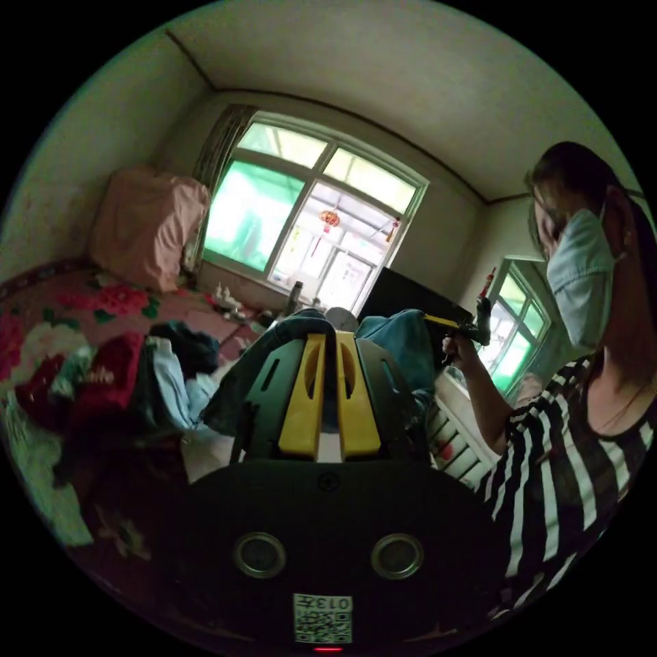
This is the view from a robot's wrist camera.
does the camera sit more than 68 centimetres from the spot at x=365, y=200 Yep.
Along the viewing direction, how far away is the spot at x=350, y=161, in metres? Around 1.350 metres.
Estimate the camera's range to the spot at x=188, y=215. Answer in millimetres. Around 1070 millimetres.
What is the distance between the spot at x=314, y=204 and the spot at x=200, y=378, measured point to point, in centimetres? Around 169.0 centimetres.
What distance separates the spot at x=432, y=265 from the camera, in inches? Around 62.9 inches.
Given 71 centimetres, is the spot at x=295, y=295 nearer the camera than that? Nope.
